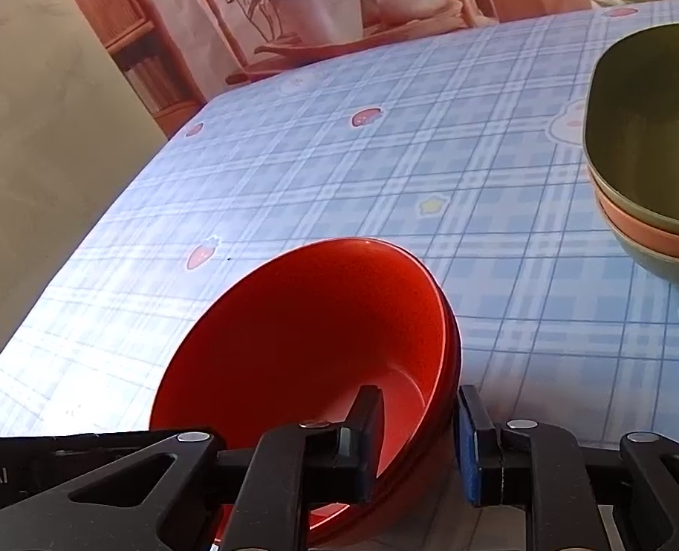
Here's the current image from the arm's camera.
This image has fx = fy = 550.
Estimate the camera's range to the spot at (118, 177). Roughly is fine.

118cm

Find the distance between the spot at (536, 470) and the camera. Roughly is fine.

8cm

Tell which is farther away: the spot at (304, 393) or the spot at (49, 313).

the spot at (49, 313)

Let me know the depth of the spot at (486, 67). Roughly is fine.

39cm

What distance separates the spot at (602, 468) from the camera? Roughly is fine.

8cm

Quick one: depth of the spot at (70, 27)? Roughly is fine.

100cm

